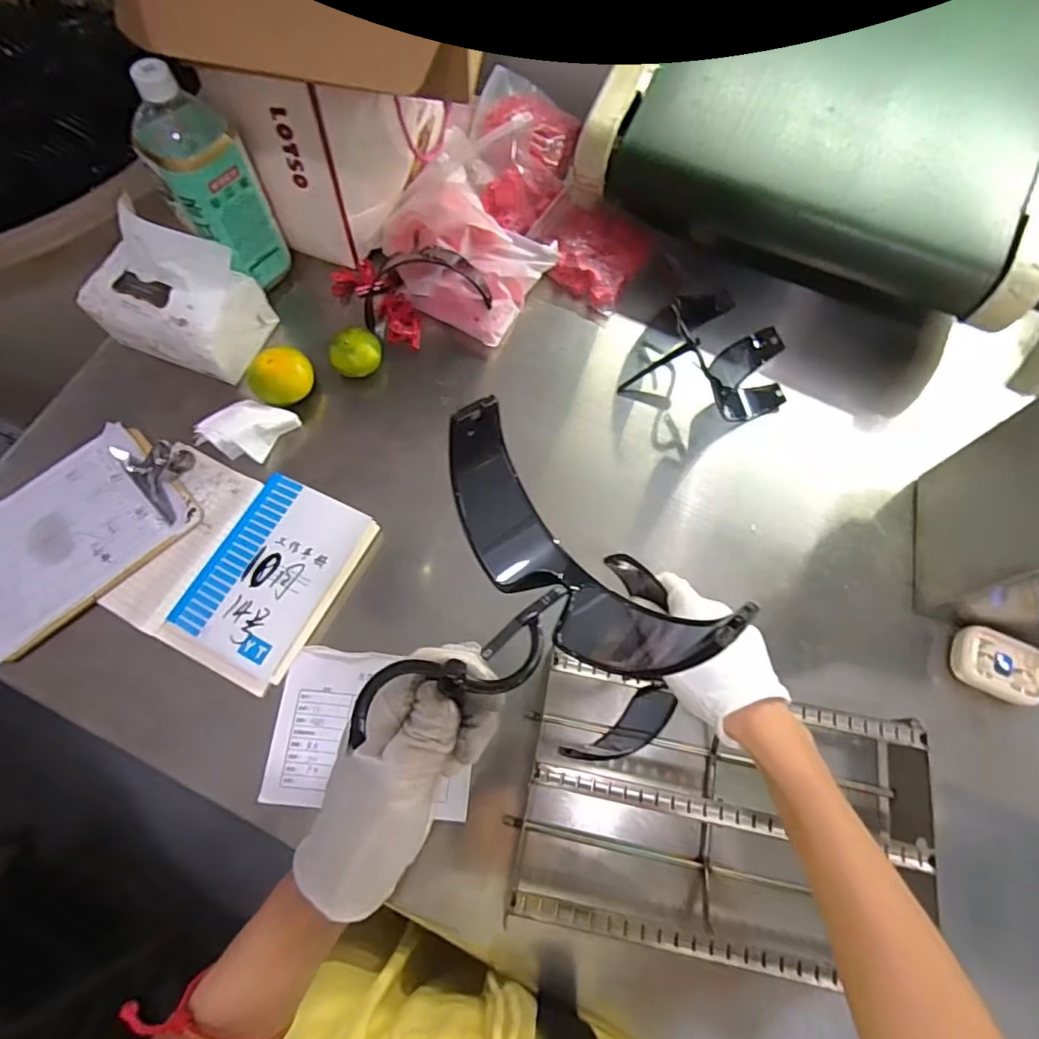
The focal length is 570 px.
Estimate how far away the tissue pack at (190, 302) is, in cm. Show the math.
Edge pixels: (105, 259), (265, 344)
True size ≈ 18.4 cm
Size in the image = √((265 - 105)² + (344 - 259)²) = 181 px
Depth = focal length · true size / size in the image = 570 · 18.4 / 181 = 57.9 cm
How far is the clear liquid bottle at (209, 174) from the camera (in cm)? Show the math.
Edge pixels: (134, 62), (275, 287)
True size ≈ 26.4 cm
Size in the image = √((275 - 134)² + (287 - 62)²) = 266 px
Depth = focal length · true size / size in the image = 570 · 26.4 / 266 = 56.6 cm
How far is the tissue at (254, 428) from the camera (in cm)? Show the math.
Edge pixels: (193, 432), (301, 423)
True size ≈ 11.0 cm
Size in the image = √((301 - 193)² + (432 - 423)²) = 108 px
Depth = focal length · true size / size in the image = 570 · 11.0 / 108 = 58.1 cm
